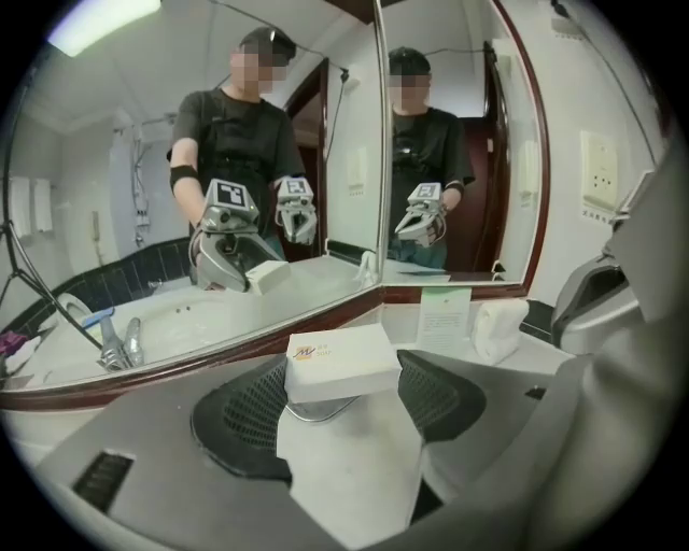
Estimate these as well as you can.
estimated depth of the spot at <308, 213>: 41.0 centimeters
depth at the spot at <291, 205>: 40.6 centimeters
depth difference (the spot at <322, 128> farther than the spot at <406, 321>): 37.3 centimeters
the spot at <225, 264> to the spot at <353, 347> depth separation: 10.1 centimeters
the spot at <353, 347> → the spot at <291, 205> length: 41.0 centimeters
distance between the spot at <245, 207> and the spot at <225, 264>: 12.3 centimeters
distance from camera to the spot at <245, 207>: 25.5 centimeters
